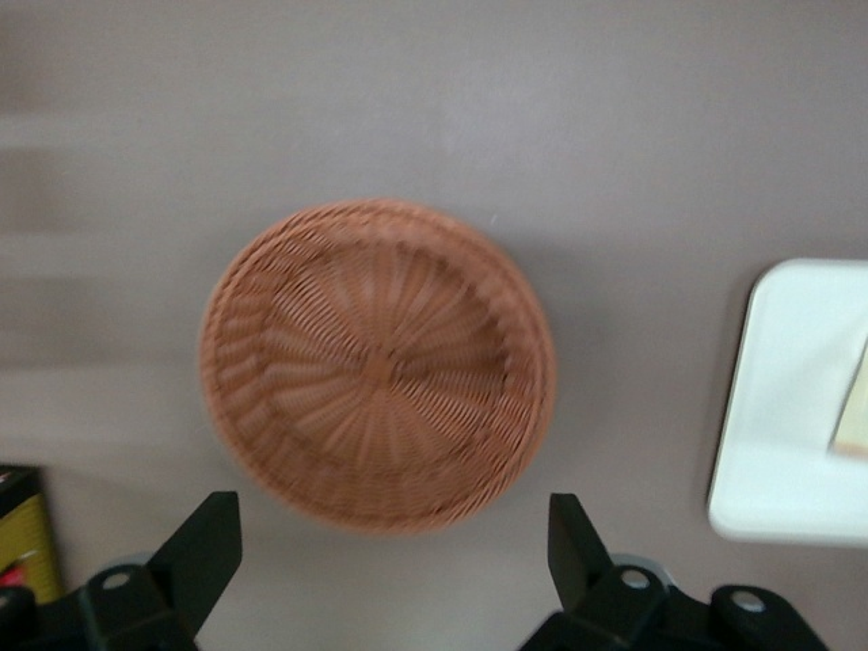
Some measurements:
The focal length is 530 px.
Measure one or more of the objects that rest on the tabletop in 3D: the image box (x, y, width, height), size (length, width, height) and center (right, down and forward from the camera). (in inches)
1. brown wicker basket: [199, 199, 356, 334], [11.1, 11.1, 2.4], [-1.8, 1.5, 18.0] in

